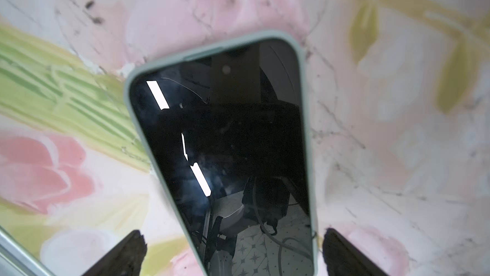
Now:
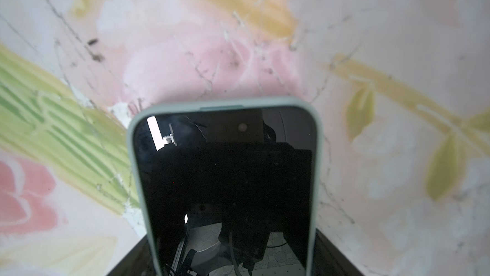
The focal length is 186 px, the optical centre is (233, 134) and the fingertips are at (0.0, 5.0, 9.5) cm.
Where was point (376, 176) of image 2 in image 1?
[384, 97]
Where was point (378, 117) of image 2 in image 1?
[383, 34]
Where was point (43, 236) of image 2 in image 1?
[85, 201]
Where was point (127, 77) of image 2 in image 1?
[128, 36]
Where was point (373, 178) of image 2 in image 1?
[381, 100]
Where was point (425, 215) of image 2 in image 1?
[436, 130]
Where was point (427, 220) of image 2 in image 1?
[438, 135]
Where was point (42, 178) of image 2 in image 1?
[73, 149]
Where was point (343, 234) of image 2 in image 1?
[355, 160]
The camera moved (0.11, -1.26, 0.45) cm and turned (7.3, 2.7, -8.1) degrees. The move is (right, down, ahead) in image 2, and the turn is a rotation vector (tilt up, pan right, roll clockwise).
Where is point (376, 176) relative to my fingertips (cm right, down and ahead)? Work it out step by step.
Match in image 1: (384, 97)
Lens distortion: small, but non-square pixels can throw off triangulation
Depth by eye ≈ 8.2 cm
Right of the camera = (x − centre x) × depth / focal length = (376 − 233) × 8.2 / 186 = 6.3 cm
Down from the camera = (y − centre y) × depth / focal length = (176 − 134) × 8.2 / 186 = 1.9 cm
Offset = (right, down, depth) − fingertips = (6.3, 1.9, 8.2) − (0.0, 5.0, 9.5) = (6.3, -3.1, -1.3) cm
Between the fingers? no
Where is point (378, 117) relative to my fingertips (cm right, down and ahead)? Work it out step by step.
Match in image 1: (383, 34)
Lens distortion: small, but non-square pixels can throw off triangulation
Depth by eye ≈ 7.5 cm
Right of the camera = (x − centre x) × depth / focal length = (378 − 233) × 7.5 / 186 = 5.8 cm
Down from the camera = (y − centre y) × depth / focal length = (117 − 134) × 7.5 / 186 = -0.7 cm
Offset = (right, down, depth) − fingertips = (5.8, -0.7, 7.5) − (0.0, 5.0, 9.5) = (5.8, -5.7, -2.0) cm
Between the fingers? no
